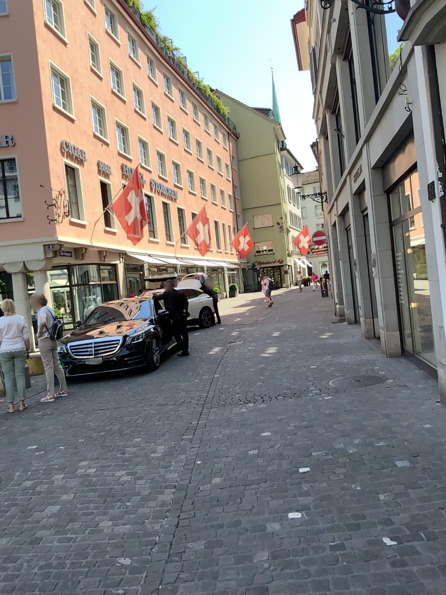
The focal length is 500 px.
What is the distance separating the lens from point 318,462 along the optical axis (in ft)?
12.8

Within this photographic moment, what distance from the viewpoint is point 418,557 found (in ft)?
8.08

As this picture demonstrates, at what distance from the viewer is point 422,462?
145 inches

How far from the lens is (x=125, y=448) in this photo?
4.75 m

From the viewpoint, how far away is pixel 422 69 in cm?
435

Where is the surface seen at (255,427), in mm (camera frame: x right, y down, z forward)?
(316, 1317, 4965)

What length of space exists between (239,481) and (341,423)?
1.50m

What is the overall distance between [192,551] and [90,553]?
608mm

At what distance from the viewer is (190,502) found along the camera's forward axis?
346 centimetres

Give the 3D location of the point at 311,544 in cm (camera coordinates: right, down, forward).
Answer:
(48, 136, 272)

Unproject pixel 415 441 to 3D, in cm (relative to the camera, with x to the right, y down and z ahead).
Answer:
(159, 121, 412)

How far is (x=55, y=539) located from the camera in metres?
3.10

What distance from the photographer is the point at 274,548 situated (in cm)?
272

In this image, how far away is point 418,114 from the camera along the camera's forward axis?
453 cm
